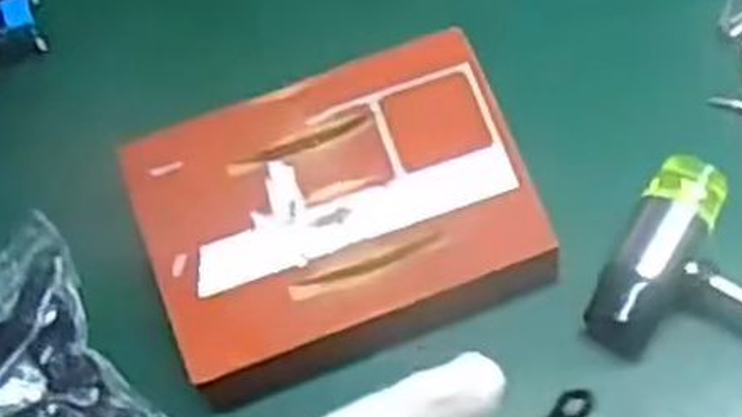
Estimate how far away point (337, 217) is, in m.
0.42
